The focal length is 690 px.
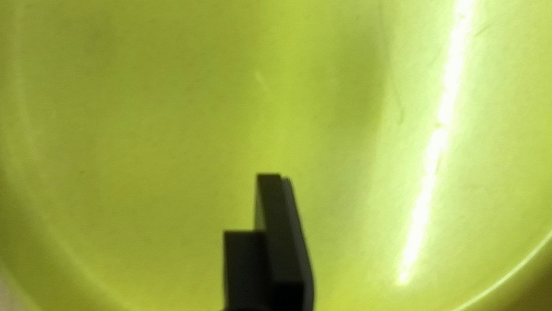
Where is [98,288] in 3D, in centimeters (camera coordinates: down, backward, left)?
(4.8, -23.8, 6.4)

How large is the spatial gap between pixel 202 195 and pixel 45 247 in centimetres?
5.8

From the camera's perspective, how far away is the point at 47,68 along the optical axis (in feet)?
0.721

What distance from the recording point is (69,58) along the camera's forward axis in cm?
22.0

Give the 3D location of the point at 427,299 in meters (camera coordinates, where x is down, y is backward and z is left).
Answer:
(0.055, -0.265, -0.057)

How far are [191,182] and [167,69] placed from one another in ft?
0.132

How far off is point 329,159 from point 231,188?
3.6 cm

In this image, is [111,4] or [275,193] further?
[111,4]

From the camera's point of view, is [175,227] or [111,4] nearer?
[111,4]

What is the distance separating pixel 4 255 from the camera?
0.212 m

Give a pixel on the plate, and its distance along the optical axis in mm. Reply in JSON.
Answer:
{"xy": [139, 43], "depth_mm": 223}

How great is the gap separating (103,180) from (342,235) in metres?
0.089

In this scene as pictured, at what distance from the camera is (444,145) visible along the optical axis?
250 mm

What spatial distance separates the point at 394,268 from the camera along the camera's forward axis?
0.259 meters

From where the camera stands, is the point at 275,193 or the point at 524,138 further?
the point at 524,138

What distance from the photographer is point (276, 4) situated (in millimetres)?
228

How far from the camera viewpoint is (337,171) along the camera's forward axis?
246 millimetres

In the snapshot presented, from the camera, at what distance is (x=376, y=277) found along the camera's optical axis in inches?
10.21
